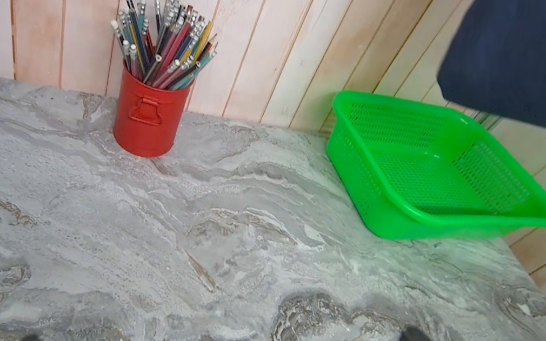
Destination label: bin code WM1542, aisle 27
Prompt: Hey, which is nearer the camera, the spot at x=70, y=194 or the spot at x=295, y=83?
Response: When the spot at x=70, y=194 and the spot at x=295, y=83 are compared by distance to the camera, the closer is the spot at x=70, y=194.

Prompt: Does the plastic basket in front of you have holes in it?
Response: Yes, it does.

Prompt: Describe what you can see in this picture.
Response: A red metal container full of pencils and a green perforated plastic basket sit on a grey marble-patterned surface against a pale wooden plank wall, with a dark object partly in view at the upper right.

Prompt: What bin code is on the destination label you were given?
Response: WM1542

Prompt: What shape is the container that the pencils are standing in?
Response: It is roughly cylindrical, with a round, bucket-like form.

